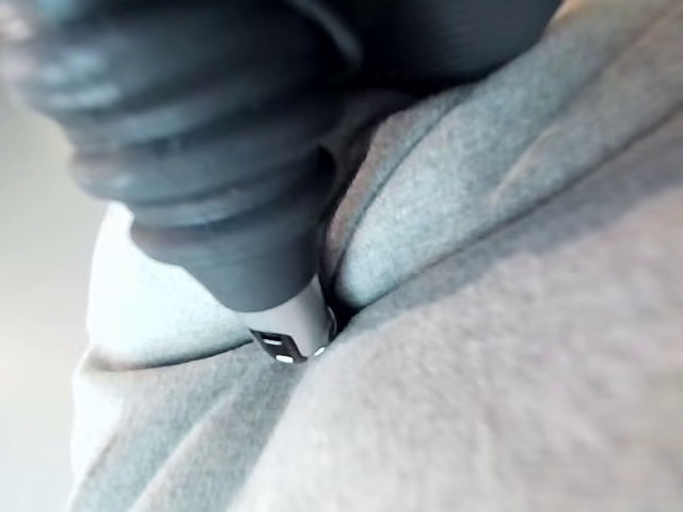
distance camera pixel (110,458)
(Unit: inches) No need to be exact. 4 inches.
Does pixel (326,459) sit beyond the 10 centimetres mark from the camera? No.
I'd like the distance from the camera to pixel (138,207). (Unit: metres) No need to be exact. 0.06 metres.
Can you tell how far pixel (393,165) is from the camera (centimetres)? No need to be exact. 7 centimetres.
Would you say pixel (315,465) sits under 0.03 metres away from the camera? No.
